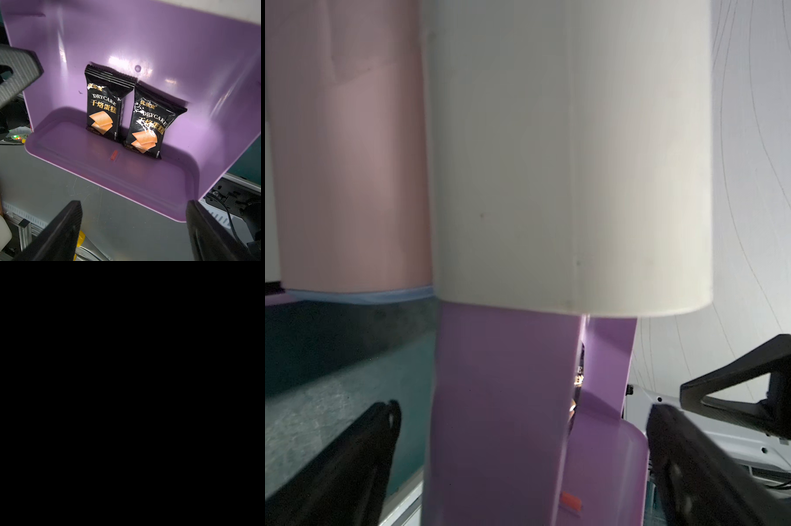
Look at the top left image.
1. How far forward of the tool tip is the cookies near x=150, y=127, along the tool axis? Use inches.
Around 4.4 in
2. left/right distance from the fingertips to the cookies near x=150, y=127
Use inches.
1.0 in right
